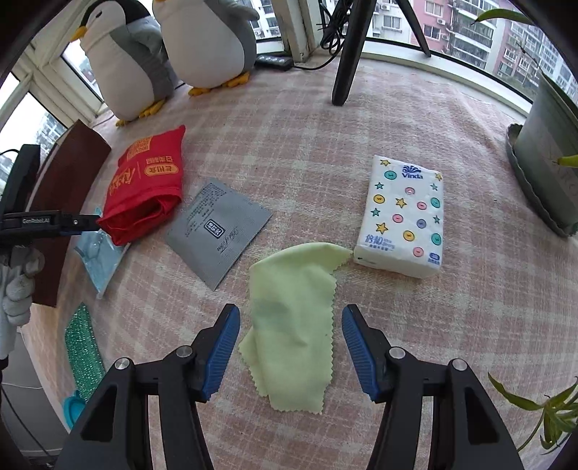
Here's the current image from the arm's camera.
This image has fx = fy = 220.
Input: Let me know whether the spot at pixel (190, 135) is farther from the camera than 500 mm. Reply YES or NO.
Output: NO
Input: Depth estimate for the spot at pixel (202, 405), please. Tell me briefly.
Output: Looks like 134 mm.
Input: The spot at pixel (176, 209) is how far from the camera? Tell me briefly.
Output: Approximately 191 mm.
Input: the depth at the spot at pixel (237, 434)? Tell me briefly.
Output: 122 mm from the camera.
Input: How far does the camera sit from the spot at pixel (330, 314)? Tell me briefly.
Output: Estimated at 137 mm.
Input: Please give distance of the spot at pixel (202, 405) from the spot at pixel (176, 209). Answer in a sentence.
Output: I get 175 mm.
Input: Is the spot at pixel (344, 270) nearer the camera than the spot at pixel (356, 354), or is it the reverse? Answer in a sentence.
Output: The nearer one is the spot at pixel (356, 354).
